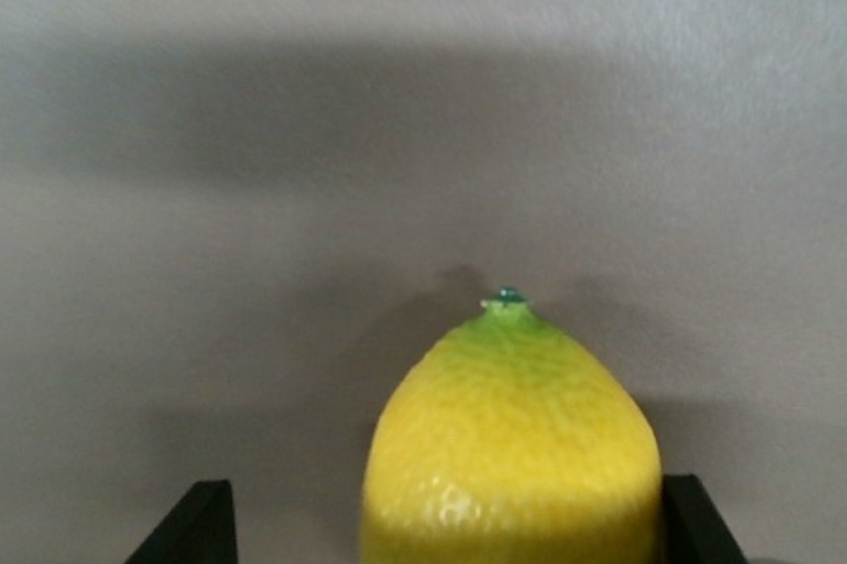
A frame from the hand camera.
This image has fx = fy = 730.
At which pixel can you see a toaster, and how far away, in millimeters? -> toaster not visible
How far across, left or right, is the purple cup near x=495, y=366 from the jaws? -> purple cup not visible
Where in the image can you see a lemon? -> x=512, y=503
